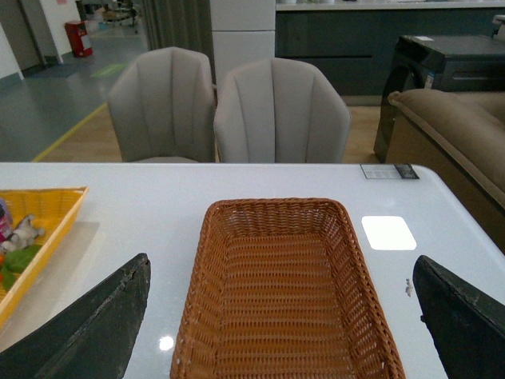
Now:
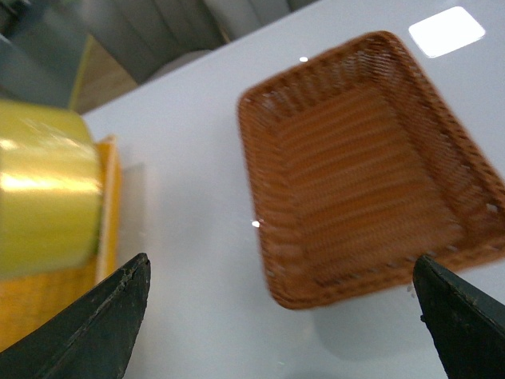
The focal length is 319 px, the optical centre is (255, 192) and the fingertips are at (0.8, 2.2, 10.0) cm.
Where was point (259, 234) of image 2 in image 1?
[182, 321]
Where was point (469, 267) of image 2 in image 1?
out of view
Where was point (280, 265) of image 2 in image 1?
[189, 358]
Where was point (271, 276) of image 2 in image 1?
[178, 364]
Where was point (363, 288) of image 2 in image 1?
out of view
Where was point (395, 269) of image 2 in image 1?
out of view
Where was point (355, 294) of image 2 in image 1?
out of view
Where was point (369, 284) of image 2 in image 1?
out of view
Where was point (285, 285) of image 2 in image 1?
[187, 378]
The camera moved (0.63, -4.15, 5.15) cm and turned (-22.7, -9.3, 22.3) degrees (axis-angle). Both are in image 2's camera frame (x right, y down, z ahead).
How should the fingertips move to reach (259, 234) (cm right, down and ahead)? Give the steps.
Same point in image 1: (182, 321)
Lens distortion: small
Without the rotation = (182, 321) rotated by (22.7, 9.3, -22.3) degrees = (264, 197)
Parallax in y = 197 - 234 = -37 px
Pixels from centre = 197 - 192 = 5 px
Depth = (focal length × move down - pixels from centre × move ahead) / parallax = (319 × (-4.15) - 5 × 5.15) / (-37) = (-1323.85 - 25.75) / (-37) = -1349.6 / (-37) = 36.5 cm
Right of the camera = (x - centre x) × depth / focal length = (259 - 255) × 36.5 / 319 = 0.5 cm
Down from the camera = (y - centre y) × depth / focal length = (234 - 192) × 36.5 / 319 = 4.8 cm
Offset = (right, down, depth) - fingertips = (0.5, 4.8, 36.5) - (0.8, 2.2, 10.0) = (-0.3, 2.6, 26.5) cm
Between the fingers? no
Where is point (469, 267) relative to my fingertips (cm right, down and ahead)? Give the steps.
Same point in image 1: out of view, so can't triangulate
Estimated depth ≈ 27.8 cm
Right of the camera ≈ 18.9 cm
Down from the camera ≈ 6.6 cm
Offset = (right, down, depth) - fingertips = (18.9, 6.6, 27.8) - (0.8, 2.2, 10.0) = (18.1, 4.4, 17.8) cm
Between the fingers? no
